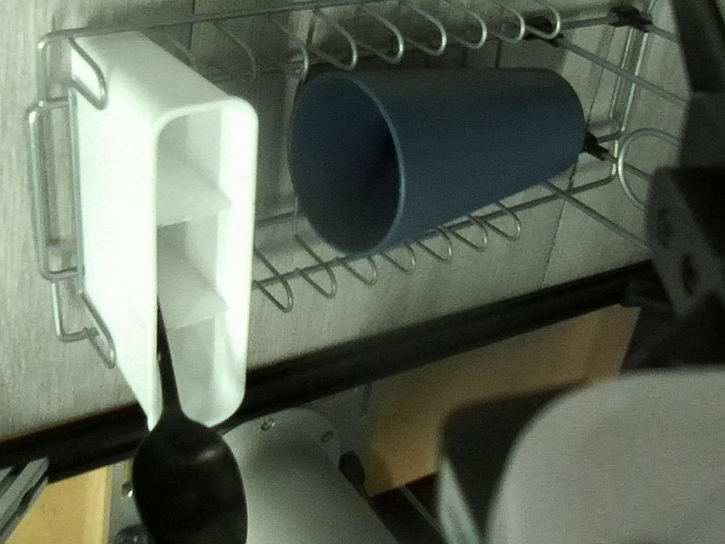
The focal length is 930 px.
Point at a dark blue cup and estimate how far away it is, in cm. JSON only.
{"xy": [429, 154], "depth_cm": 42.4}
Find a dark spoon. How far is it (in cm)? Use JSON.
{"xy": [188, 487], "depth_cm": 34.5}
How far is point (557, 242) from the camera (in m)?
0.679
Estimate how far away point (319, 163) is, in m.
0.479
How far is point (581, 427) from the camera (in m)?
0.081
